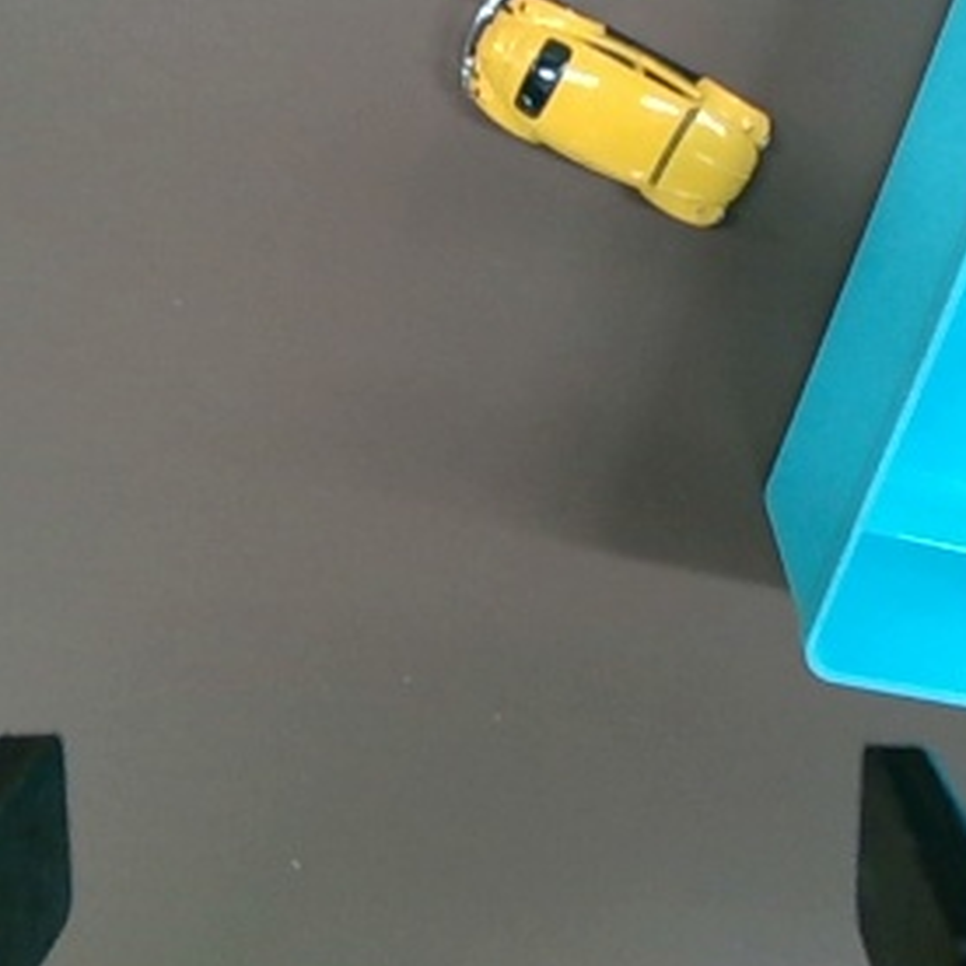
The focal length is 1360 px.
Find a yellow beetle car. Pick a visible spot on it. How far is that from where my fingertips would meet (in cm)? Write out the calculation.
Where the fingertips would meet: pixel (475, 775), depth ≈ 16.4 cm
Yellow beetle car: pixel (551, 75), depth ≈ 44.6 cm
Forward = object depth - fingertip depth = 44.6 - 16.4 = 28.2 cm
Right of the fingertips ≈ 0.6 cm
Down from the fingertips ≈ -12.8 cm
Total distance = sqrt(forward^2 + right^2 + down^2) = sqrt(28.2^2 + 0.6^2 + (-12.8)^2) = 31.0 cm
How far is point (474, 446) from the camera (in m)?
0.519
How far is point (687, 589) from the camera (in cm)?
54.9
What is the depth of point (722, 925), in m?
0.608
